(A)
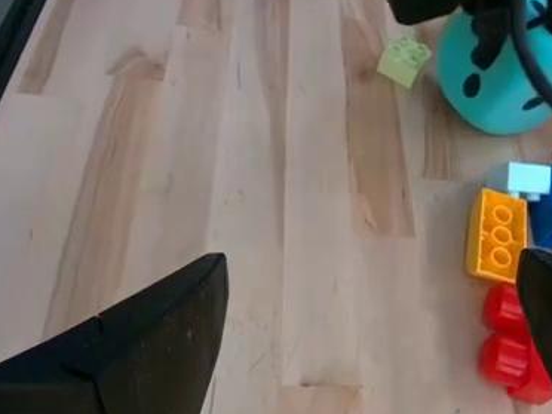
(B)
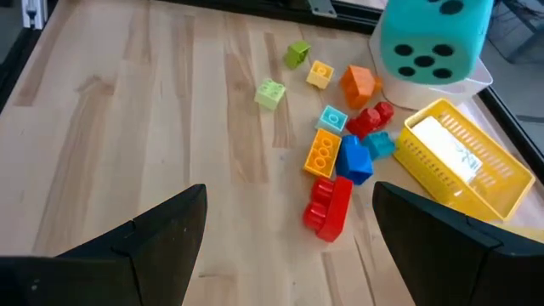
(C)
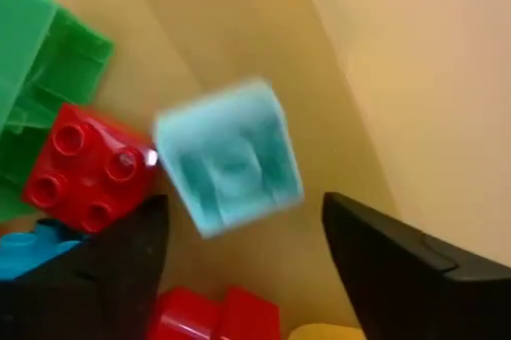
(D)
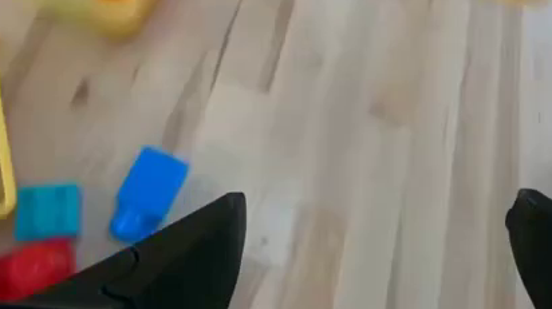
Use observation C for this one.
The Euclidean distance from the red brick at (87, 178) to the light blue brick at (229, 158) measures 41 millimetres.
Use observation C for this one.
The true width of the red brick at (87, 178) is 31 millimetres.
